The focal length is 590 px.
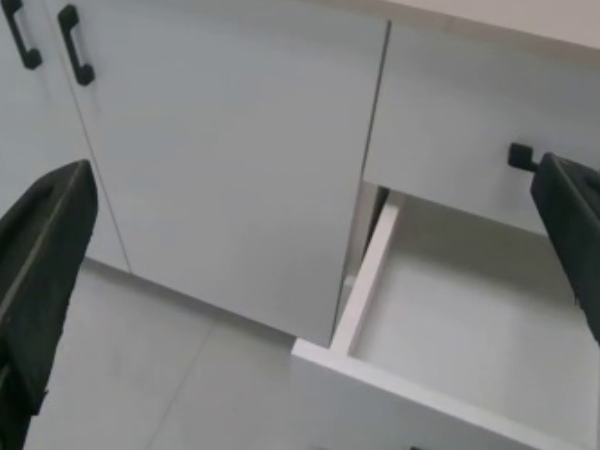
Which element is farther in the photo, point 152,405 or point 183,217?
point 152,405

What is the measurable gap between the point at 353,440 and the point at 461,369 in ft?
0.57

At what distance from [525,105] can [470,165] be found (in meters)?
0.09

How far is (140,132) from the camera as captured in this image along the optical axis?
771 mm

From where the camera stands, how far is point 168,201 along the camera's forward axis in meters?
0.87

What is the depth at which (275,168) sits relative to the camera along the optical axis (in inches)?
29.00

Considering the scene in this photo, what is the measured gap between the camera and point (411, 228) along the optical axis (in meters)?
0.88

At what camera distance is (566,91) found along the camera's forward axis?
521 mm

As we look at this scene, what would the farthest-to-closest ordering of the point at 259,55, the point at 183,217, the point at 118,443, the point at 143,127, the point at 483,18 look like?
the point at 118,443 > the point at 183,217 > the point at 143,127 > the point at 259,55 > the point at 483,18

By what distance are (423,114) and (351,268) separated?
0.31 metres

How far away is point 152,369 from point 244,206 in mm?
451

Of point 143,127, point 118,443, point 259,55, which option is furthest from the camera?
point 118,443

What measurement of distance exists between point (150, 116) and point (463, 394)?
509 mm

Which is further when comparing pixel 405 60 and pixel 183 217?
pixel 183 217

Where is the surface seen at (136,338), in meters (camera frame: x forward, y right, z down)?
(1.135, -0.315, 0.214)

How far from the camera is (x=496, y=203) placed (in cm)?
65.2

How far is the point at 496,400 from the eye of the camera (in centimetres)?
72.8

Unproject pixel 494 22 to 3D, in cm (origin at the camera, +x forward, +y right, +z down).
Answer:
(48.6, 15.5, -16.4)

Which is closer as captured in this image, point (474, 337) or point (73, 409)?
point (474, 337)

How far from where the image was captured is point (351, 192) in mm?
723

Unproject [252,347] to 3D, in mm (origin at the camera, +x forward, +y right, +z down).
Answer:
(1138, -95, 229)

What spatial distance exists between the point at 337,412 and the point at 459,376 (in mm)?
195

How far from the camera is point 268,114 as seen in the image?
0.67 metres
